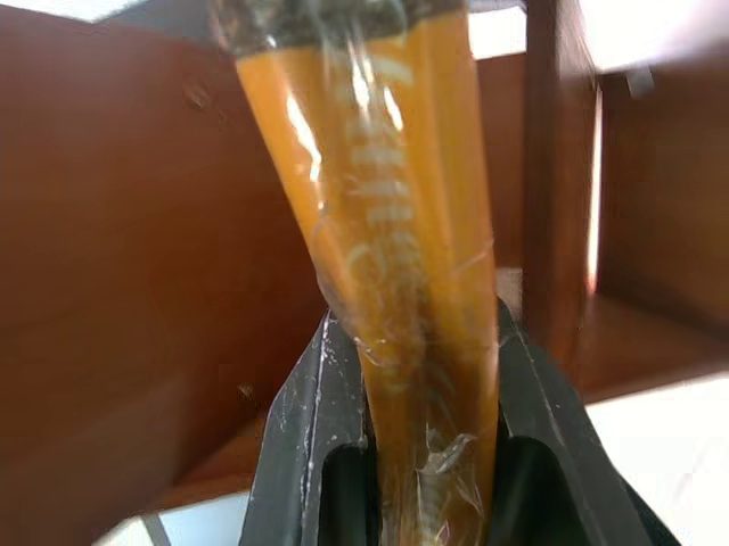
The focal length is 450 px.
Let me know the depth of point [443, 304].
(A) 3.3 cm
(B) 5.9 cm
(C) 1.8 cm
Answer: (B) 5.9 cm
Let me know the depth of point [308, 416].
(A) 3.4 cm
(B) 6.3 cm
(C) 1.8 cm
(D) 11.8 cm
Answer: (B) 6.3 cm
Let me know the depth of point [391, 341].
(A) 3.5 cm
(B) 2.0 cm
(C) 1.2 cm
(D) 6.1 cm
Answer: (D) 6.1 cm
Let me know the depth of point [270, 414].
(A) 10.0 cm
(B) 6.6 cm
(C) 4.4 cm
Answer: (B) 6.6 cm
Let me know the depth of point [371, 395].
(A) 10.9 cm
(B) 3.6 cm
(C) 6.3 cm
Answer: (C) 6.3 cm
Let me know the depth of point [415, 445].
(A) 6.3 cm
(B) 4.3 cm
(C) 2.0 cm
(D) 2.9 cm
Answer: (A) 6.3 cm
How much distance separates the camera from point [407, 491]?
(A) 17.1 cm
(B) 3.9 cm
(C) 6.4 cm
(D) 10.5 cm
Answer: (C) 6.4 cm
